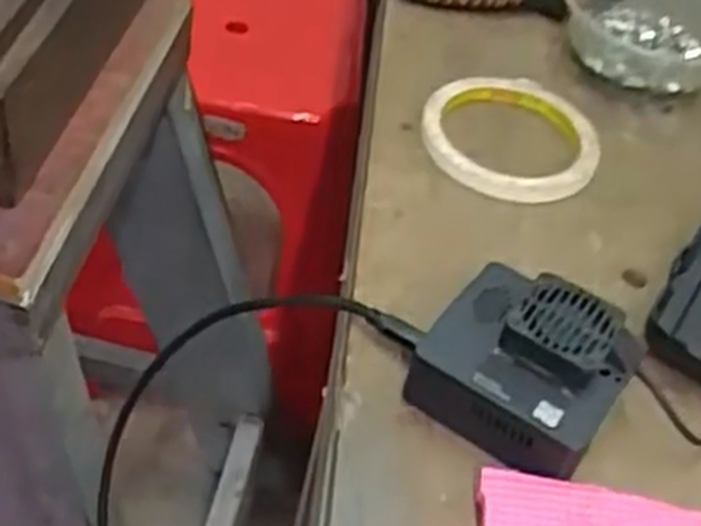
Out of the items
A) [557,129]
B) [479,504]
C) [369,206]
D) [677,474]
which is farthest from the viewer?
[557,129]

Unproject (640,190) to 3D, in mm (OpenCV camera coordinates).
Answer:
(158, -40, 555)

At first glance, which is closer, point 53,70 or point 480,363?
point 480,363

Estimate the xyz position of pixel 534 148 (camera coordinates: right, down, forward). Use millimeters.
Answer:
(101, -63, 555)

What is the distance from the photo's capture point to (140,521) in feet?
3.43

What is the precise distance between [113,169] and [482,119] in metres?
0.22

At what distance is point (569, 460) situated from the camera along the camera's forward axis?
403 millimetres

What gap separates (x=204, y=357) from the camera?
1.01 meters

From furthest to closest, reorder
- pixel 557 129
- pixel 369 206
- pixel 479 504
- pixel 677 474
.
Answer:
pixel 557 129 > pixel 369 206 > pixel 677 474 > pixel 479 504

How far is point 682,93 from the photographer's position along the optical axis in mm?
601

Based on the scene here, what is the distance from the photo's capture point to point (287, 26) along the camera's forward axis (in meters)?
1.06

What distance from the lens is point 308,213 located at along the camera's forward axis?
1.00 m

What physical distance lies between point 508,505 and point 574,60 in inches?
12.75

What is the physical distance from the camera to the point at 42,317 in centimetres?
53.7

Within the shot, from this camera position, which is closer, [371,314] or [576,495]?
[576,495]

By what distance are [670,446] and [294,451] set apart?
71.5 cm

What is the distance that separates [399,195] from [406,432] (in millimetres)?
146

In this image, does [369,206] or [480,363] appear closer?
[480,363]

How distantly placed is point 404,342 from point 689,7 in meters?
0.34

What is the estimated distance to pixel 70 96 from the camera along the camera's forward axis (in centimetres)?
54.4

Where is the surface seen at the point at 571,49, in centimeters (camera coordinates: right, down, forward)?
(13.6, -13.2, 62.2)

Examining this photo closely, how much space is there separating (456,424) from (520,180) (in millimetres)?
160

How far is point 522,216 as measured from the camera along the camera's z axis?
524 millimetres
